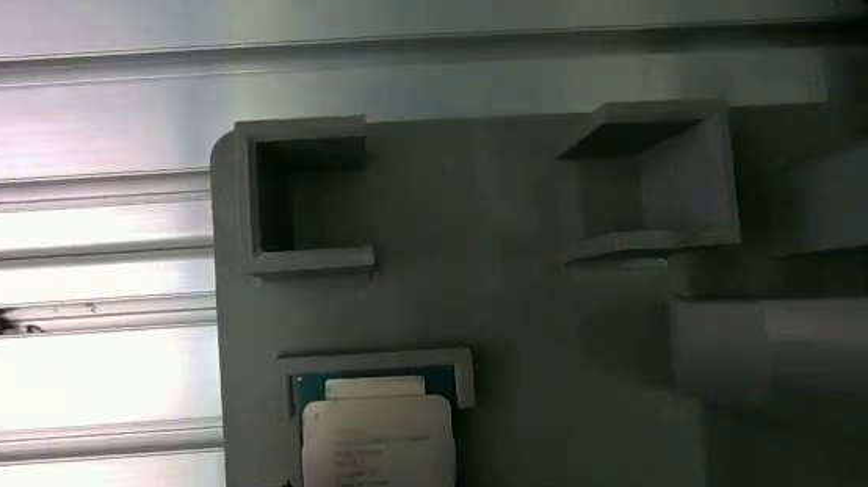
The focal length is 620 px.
The grey plastic fixture block seen at x=654, y=177 — how wide is it in reality? No need to be exact.
about 5 cm

Looking at this photo, what's the depth of the grey plastic fixture block seen at x=654, y=177? No need to be exact.
about 19 cm

